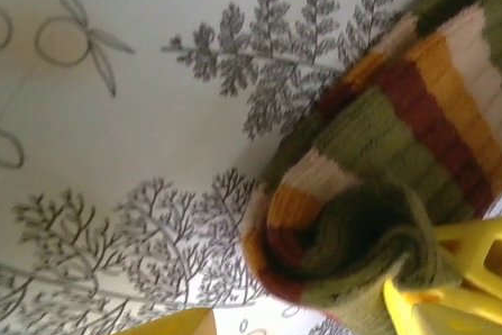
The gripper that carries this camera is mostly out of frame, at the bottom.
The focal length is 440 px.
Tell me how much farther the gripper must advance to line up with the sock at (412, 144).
31 mm
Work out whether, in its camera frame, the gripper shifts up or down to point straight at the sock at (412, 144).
up
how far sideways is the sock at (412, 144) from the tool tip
right: 25 mm
